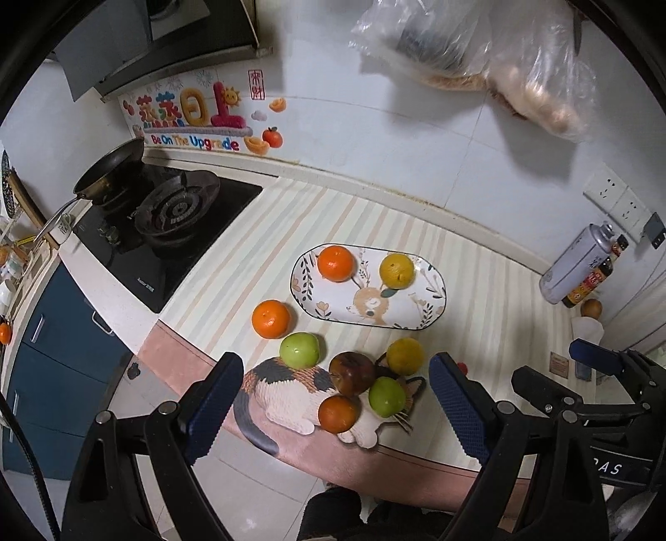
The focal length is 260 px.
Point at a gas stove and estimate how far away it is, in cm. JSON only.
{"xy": [149, 232], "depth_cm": 48.3}
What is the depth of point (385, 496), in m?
0.28
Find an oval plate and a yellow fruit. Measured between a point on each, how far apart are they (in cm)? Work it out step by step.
Oval plate: pixel (359, 301), depth ≈ 44.8 cm
Yellow fruit: pixel (396, 269), depth ≈ 41.9 cm
Offset in the image plane ≈ 8.1 cm
Depth offset = 44.8 - 41.9 = 2.9 cm
Straight-line distance = sqrt(offset in the image plane^2 + depth offset^2) = sqrt(8.1^2 + 2.9^2) = 8.6 cm
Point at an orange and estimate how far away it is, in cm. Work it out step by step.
Position in the image: (336, 264)
Edge pixels: (317, 263), (354, 263)
Apparent span = 354 - 317 = 37 px
Real span ≈ 6.5 cm
Depth = focal length * real span / apparent span = 260 * 6.5 / 37 = 45.7 cm
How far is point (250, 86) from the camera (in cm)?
44.3
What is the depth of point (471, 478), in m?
0.28
